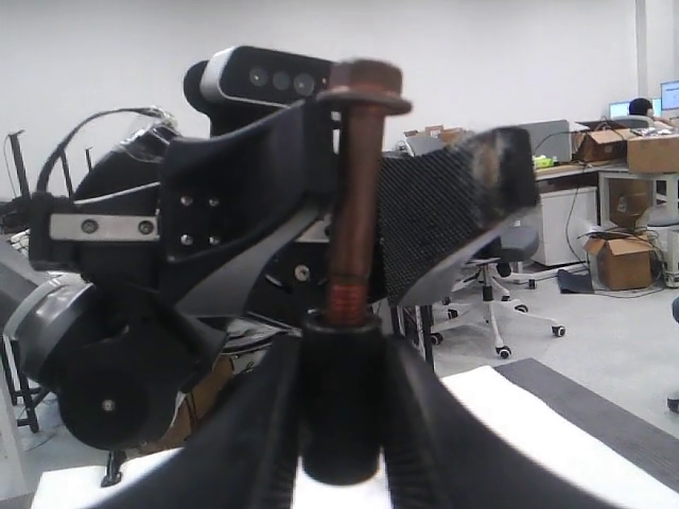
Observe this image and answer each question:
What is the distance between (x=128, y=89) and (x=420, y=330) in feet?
8.151

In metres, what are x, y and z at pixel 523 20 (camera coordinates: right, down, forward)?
(1.501, -1.725, 4.289)

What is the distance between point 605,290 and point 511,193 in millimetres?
3464

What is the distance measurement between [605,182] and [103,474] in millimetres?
3533

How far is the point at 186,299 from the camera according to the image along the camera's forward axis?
155mm

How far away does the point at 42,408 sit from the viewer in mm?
2583

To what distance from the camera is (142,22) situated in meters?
3.468

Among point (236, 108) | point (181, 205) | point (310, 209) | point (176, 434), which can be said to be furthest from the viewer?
point (176, 434)

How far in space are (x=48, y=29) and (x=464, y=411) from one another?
12.945 ft

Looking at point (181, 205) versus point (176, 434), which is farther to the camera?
point (176, 434)

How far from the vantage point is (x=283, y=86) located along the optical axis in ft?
0.718

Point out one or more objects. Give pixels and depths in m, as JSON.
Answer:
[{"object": "black sleeve", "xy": [340, 398], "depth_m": 0.103}, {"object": "rusty bolt", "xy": [355, 191], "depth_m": 0.103}]

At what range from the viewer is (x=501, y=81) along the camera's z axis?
428.5 cm

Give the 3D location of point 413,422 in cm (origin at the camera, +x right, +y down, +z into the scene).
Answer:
(1.2, 3.1, 8.4)

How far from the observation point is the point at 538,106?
4381 mm

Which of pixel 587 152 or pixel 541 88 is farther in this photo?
pixel 541 88

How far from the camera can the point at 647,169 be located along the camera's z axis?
3.063 meters

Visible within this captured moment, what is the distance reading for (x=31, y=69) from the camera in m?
3.297
